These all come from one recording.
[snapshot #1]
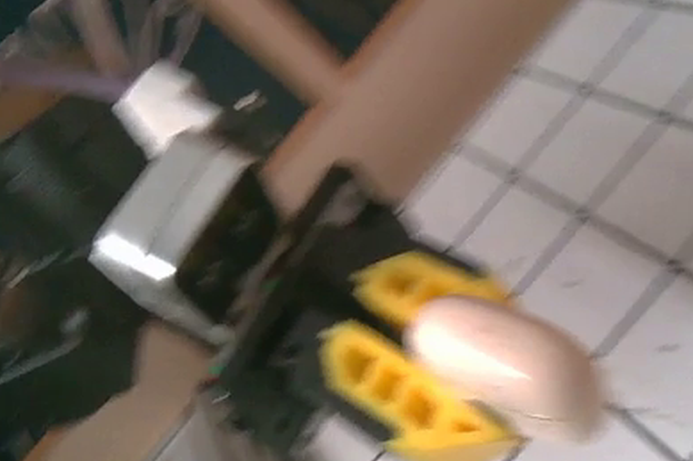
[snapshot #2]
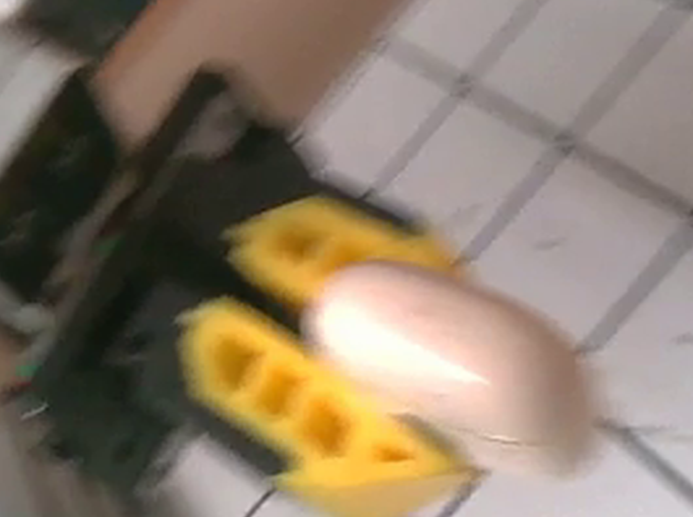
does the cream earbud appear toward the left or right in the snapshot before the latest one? right
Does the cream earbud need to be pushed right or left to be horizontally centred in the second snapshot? left
